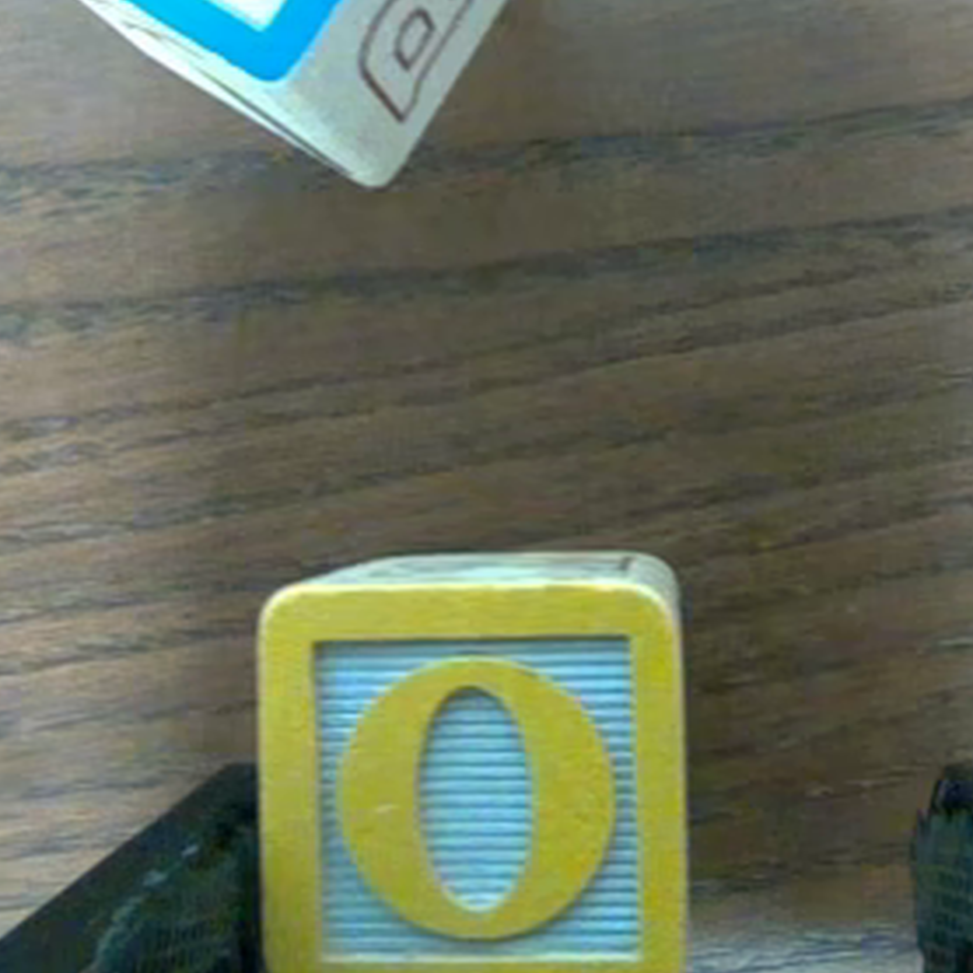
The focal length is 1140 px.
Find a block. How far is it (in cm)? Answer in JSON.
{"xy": [477, 831], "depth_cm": 7.9}
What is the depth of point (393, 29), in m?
0.092
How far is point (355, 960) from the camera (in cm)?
7.9
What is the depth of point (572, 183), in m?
0.112
